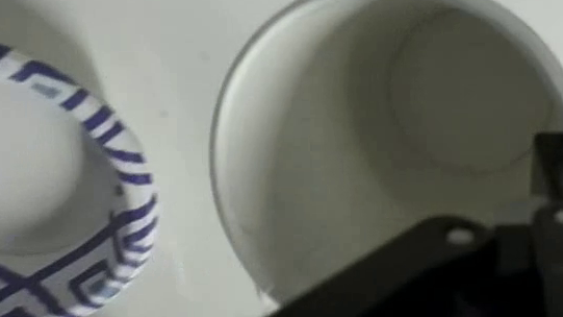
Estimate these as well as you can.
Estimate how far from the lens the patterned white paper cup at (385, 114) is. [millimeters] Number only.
260

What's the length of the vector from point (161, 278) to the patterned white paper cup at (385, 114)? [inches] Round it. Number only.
8

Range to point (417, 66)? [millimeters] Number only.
257

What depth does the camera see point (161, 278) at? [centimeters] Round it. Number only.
42

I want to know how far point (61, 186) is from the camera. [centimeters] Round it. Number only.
39

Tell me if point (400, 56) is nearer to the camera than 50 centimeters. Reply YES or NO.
YES

